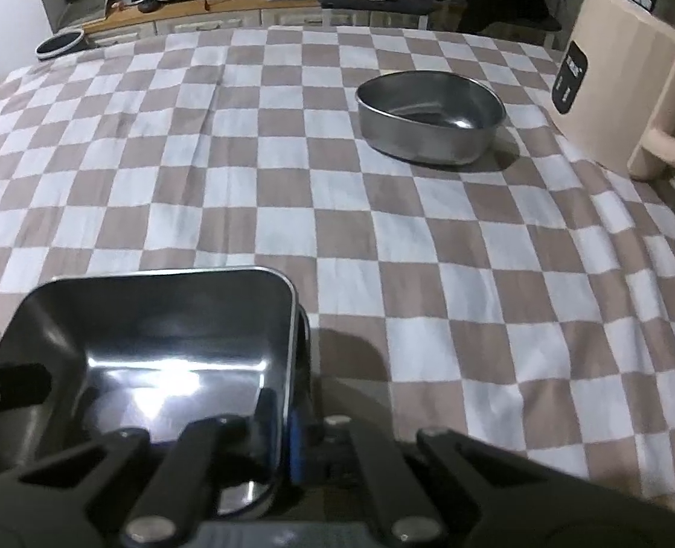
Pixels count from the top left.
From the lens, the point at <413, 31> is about 48 centimetres away.
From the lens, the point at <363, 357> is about 25 centimetres away.
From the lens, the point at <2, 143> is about 35 centimetres away.
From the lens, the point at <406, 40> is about 46 centimetres away.
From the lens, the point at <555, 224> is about 31 centimetres away.
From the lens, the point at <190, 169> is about 32 centimetres away.
